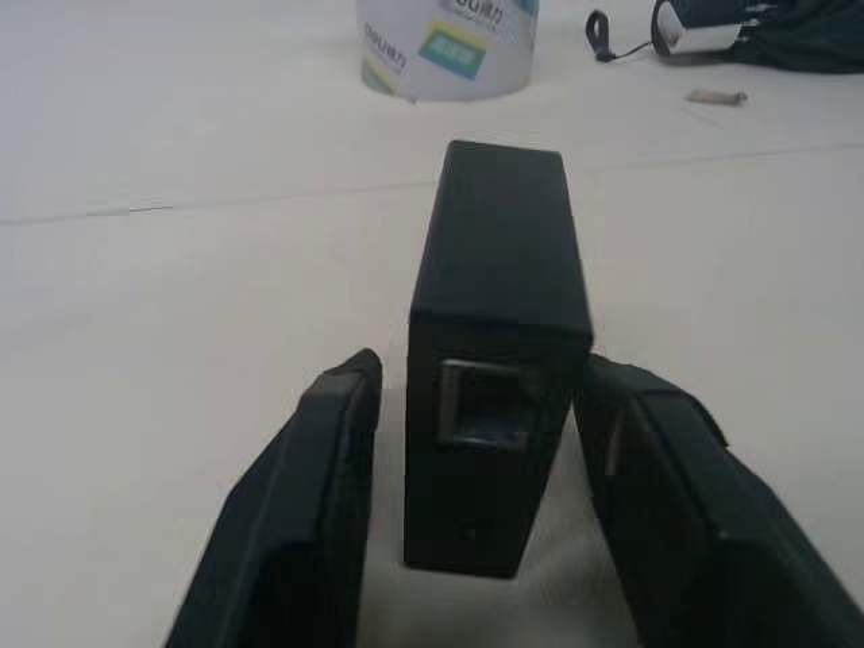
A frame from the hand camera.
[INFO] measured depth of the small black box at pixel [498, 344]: 71 mm.
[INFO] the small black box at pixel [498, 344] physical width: 24 mm.
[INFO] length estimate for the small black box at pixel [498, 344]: 87 mm.
